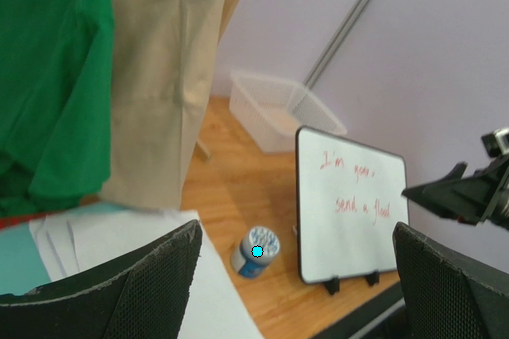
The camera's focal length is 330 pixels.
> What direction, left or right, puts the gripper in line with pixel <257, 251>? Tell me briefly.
In the photo, pixel <257, 251> is found to the left of the gripper.
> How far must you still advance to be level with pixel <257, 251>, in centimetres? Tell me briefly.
To be level with pixel <257, 251>, the gripper must still advance 17.8 cm.
